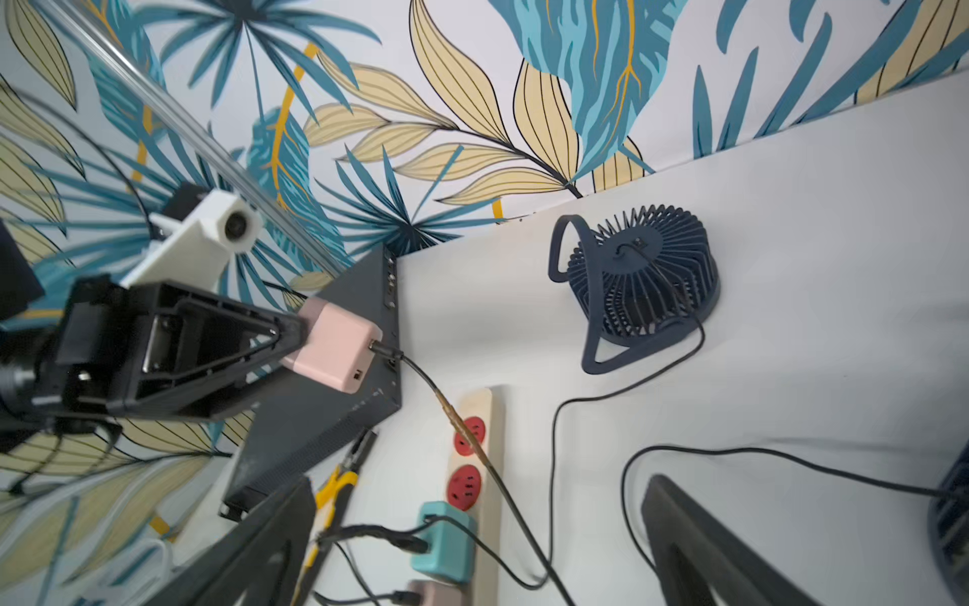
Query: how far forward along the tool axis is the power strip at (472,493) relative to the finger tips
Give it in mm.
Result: 132 mm
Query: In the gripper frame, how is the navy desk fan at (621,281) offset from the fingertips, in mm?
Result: right: 131 mm / down: 39 mm / forward: 226 mm
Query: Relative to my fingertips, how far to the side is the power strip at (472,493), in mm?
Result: left: 5 mm
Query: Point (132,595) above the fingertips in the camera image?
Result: no
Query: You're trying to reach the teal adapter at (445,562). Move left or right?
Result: left
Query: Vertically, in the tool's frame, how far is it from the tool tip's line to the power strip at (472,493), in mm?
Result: down: 186 mm
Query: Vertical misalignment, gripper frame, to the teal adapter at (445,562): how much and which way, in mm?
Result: down: 170 mm
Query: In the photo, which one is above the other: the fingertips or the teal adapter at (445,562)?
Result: the fingertips
